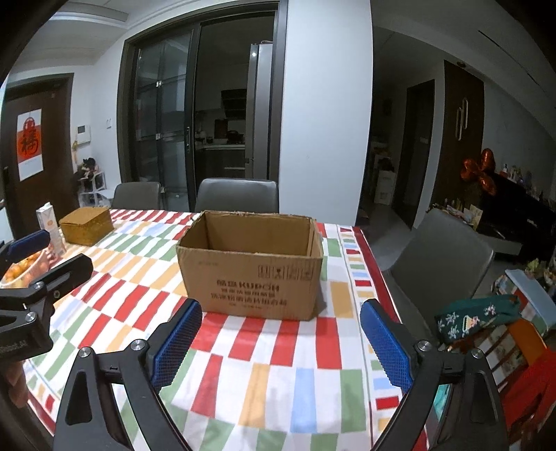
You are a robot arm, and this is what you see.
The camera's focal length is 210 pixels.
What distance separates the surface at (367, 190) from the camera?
about 11.3 ft

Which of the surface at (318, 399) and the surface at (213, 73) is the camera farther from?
the surface at (213, 73)

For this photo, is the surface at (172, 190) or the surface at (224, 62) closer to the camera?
the surface at (172, 190)

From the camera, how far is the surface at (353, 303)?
about 1.4 ft

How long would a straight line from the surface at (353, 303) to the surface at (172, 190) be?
about 6.1 ft

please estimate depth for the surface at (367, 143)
about 4.2 ft

